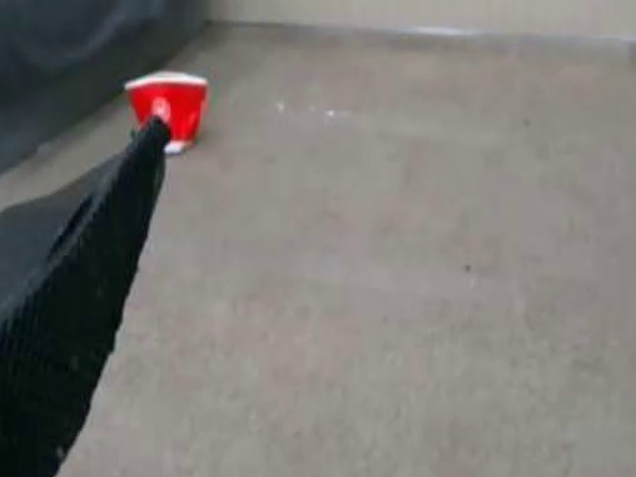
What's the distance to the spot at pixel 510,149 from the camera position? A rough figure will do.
41 in
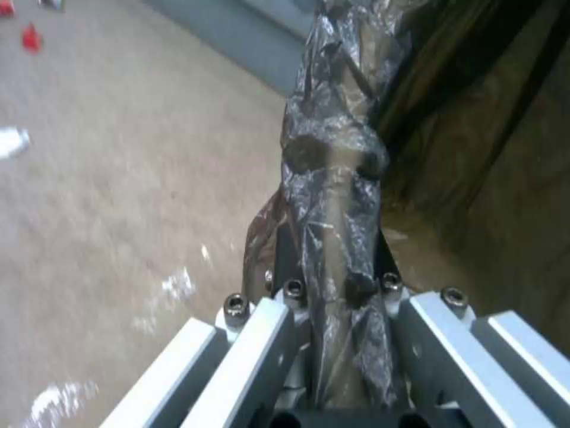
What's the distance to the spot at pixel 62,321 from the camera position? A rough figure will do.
18 in
